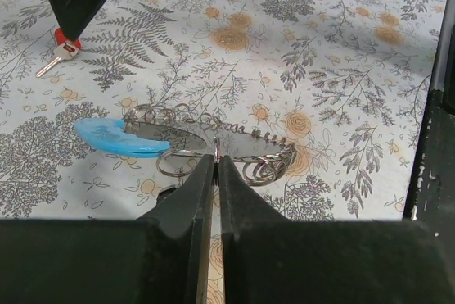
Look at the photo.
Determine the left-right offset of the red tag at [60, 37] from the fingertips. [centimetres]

17.1 cm left

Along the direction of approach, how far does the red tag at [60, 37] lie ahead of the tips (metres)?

0.207 m

